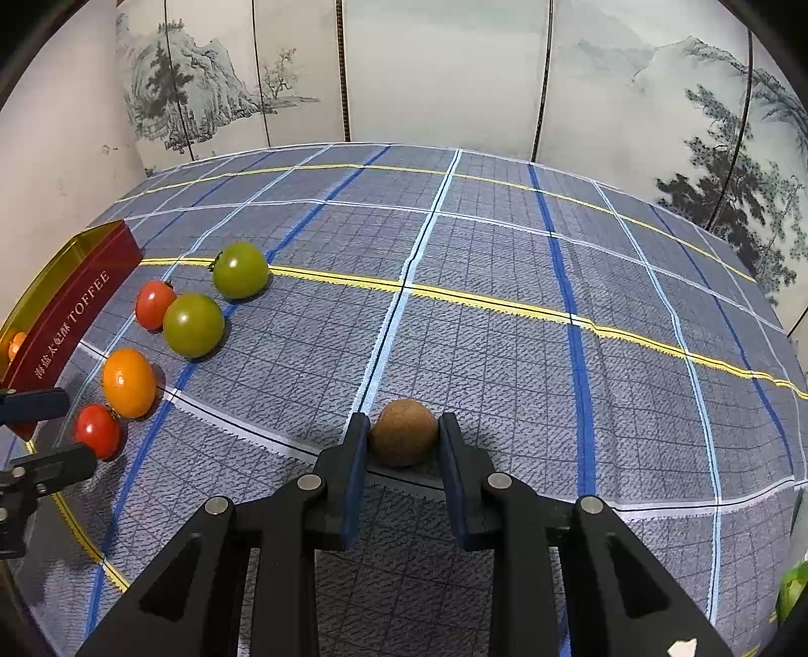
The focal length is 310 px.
**Question:** In the real world, how wide is the brown round fruit @ (402, 436)? Roughly is fine.
**Answer:** 22 millimeters.

**Question:** Please compare the red tomato @ (155, 295) and the brown round fruit @ (402, 436) and say which is nearer to the camera.
**Answer:** The brown round fruit.

**Question:** In three-dimensional space, how far apart are the brown round fruit @ (402, 436) and the red tomato @ (155, 295)? Roughly is fine.
**Answer:** 181 millimeters.

